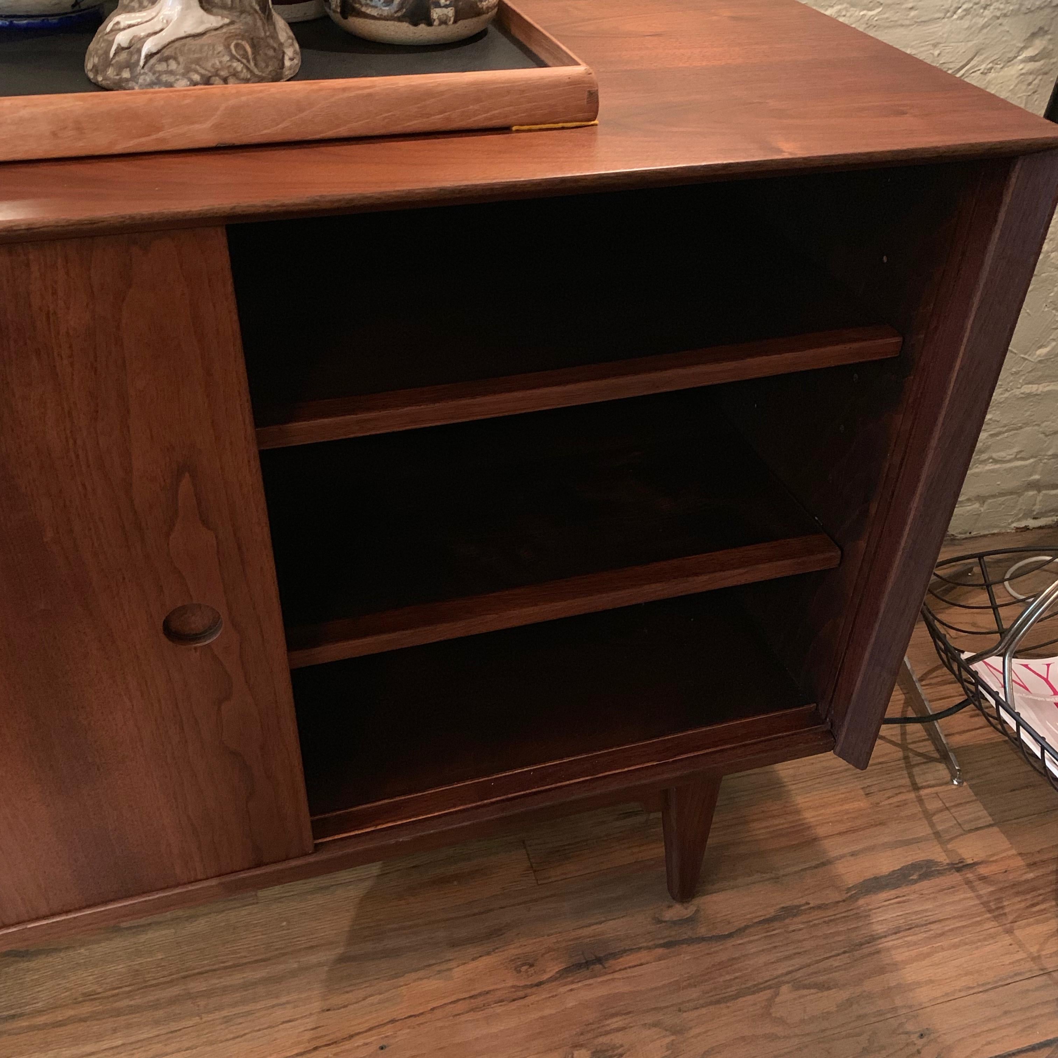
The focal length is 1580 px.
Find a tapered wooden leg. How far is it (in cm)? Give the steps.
Location: (687, 833)
Edge pixels: (676, 899), (695, 779)
Apparent size = sqrt((695 - 676)^2 + (899 - 779)^2) = 121 px
Actual size: about 13.3 cm
Depth = focal length * actual size / apparent size = 1580 * 13.3 / 121 = 173.7 cm
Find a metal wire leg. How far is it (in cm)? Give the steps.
Location: (930, 728)
Edge pixels: (904, 657), (961, 785)
Apparent size = sqrt((961 - 904)^2 + (785 - 657)^2) = 140 px
Actual size: about 17.8 cm
Depth = focal length * actual size / apparent size = 1580 * 17.8 / 140 = 200.9 cm
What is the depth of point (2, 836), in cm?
139.4
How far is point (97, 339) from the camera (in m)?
1.20
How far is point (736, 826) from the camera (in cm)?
187.4
